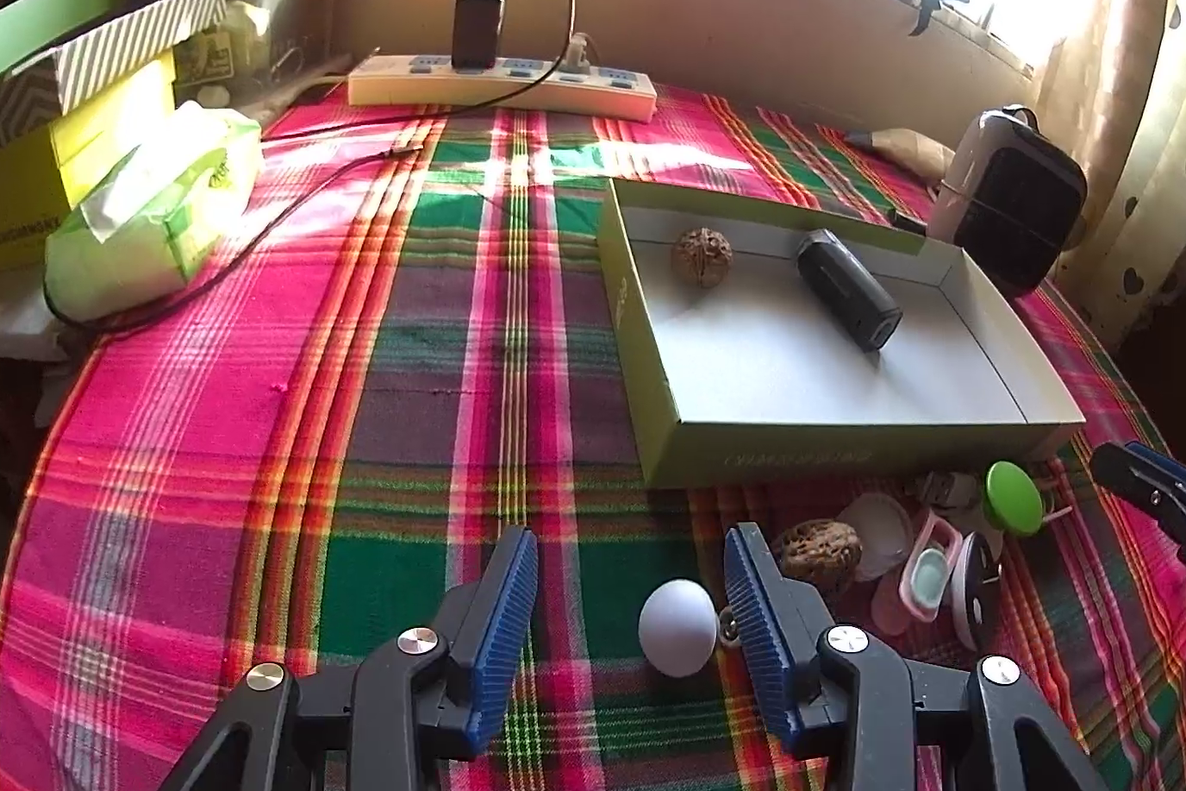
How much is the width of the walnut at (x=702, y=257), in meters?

0.027 m

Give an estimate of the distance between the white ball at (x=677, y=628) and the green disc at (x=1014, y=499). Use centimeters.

14.3 cm

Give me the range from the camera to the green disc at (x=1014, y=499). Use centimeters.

16.3 cm

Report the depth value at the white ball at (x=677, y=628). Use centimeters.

12.2 cm

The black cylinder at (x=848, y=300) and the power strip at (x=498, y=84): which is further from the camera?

the power strip

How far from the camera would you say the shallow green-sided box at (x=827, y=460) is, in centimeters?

17.1 cm

